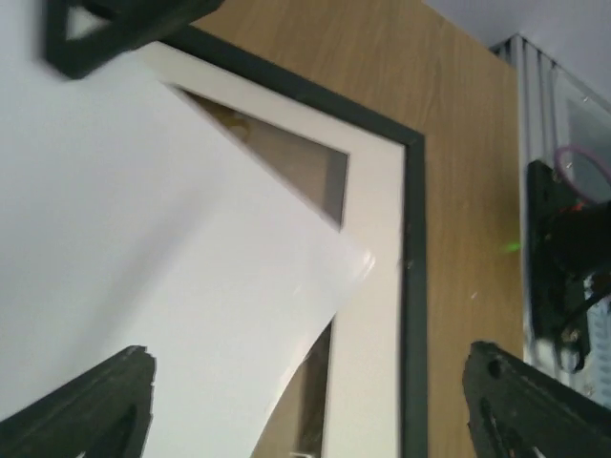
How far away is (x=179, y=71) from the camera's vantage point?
247mm

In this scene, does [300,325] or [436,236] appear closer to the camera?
[300,325]

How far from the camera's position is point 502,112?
42.8 cm

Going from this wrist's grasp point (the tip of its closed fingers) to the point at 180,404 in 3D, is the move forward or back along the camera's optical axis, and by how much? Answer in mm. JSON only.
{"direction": "forward", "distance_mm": 94}

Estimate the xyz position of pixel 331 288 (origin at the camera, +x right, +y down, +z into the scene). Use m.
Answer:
(0.018, 0.037, 0.247)

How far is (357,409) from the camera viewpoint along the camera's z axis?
0.750 ft

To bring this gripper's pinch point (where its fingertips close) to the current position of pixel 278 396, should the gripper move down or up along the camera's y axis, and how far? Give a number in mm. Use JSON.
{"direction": "down", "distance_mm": 58}

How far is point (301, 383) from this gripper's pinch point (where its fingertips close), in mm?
133

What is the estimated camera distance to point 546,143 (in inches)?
17.60

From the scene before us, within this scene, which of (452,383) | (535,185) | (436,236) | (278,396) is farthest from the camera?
(535,185)

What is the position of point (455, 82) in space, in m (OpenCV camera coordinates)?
(0.166, -0.165, 0.406)

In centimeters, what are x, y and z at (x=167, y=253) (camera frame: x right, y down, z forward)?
(-7.7, 1.1, 21.1)

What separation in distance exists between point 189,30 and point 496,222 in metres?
0.31

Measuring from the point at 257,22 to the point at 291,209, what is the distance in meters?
0.17

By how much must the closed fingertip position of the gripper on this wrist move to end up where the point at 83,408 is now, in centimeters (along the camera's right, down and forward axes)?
(-4.2, -0.1, -2.5)

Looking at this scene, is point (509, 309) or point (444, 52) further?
point (444, 52)

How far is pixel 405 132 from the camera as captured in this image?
0.31 m

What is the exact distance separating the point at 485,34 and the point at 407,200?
14.60 inches

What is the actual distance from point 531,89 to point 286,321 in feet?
1.50

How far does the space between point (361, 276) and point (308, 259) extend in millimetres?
41

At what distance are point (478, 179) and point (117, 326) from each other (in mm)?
338

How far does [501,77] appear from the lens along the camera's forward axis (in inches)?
17.80

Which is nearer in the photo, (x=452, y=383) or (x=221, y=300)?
(x=221, y=300)

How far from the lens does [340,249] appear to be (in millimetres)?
257

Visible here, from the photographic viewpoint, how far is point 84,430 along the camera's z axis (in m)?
0.07

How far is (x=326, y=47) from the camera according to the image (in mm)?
334

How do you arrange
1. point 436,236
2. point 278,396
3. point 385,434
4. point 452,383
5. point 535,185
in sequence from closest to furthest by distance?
point 278,396, point 385,434, point 452,383, point 436,236, point 535,185
